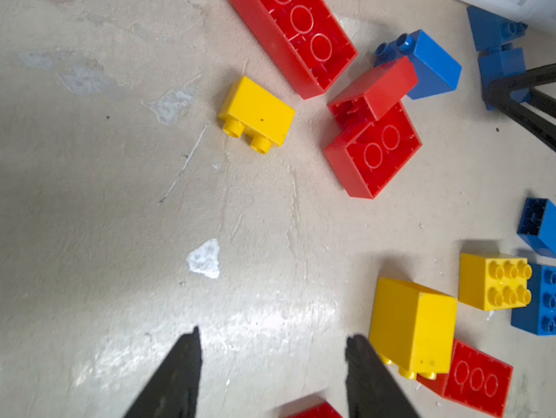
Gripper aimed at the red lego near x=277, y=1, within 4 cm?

no

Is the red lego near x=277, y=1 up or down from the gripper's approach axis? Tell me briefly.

It's up in the gripper's frame.

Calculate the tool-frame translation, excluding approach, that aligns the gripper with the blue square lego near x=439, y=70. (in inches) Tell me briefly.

Shift 3.7 in right and 1.6 in up.

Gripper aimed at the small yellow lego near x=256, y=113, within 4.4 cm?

yes

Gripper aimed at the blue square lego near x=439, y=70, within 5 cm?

no

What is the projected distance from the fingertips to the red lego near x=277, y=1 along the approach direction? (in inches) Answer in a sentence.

The fingertips would come level with the red lego near x=277, y=1 after a forward move of 4.6 in.

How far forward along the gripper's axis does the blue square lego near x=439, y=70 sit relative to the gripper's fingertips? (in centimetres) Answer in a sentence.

The gripper's remaining advance to be level with the blue square lego near x=439, y=70 is 13.6 cm.

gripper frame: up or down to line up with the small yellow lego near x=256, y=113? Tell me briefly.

It's up in the gripper's frame.

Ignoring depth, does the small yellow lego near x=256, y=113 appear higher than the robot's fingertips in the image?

Yes.

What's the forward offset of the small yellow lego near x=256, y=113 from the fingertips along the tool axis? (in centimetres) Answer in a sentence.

To be level with the small yellow lego near x=256, y=113, the gripper must still advance 9.6 cm.

